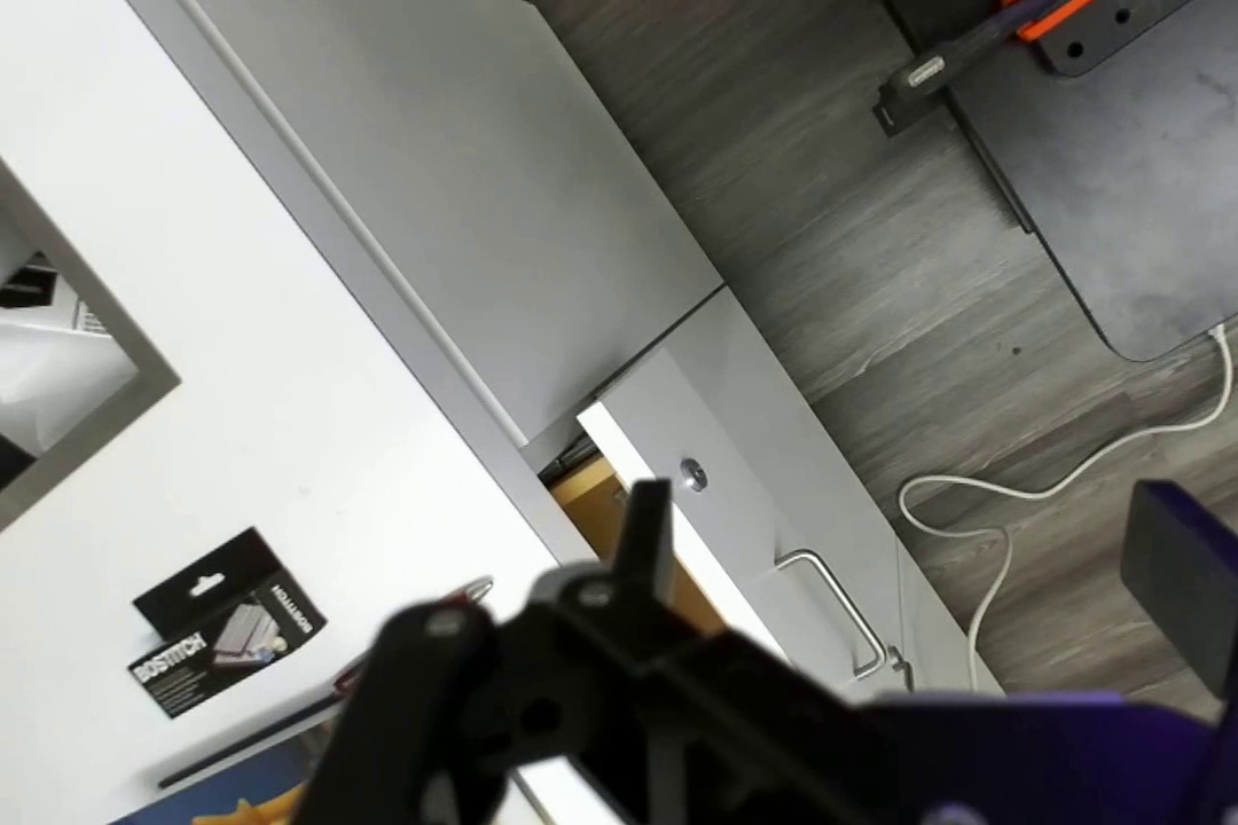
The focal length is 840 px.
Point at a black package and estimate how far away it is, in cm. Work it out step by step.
Location: (230, 611)
Opposite edges: (181, 571), (247, 677)
Size in pixels = sqrt((247 - 181)^2 + (677 - 571)^2) = 125 px
True size ≈ 7.8 cm
Distance = focal length * true size / size in pixels = 840 * 7.8 / 125 = 52.4 cm
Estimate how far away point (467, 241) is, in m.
0.591
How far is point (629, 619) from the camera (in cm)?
11.0
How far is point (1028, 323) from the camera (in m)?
1.251
